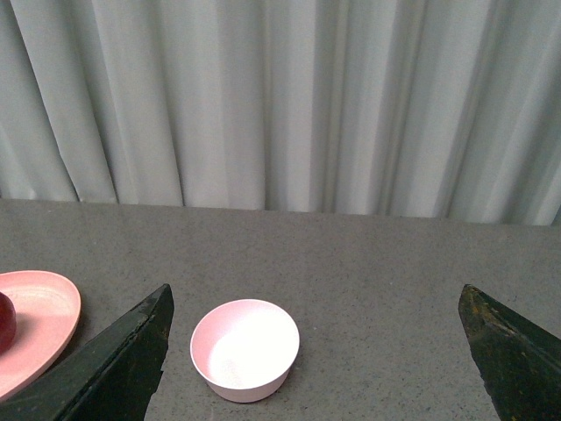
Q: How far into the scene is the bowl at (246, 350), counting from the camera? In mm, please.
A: Estimated at 428 mm.
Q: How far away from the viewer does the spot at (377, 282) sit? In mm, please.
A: It's 546 mm away.
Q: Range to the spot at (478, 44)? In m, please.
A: 0.556 m or so.
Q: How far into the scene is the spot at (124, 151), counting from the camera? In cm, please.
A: Estimated at 68.0 cm.
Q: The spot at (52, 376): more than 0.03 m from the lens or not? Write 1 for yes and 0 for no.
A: 1
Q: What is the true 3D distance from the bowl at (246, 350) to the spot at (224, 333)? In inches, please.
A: Around 1.3 in.
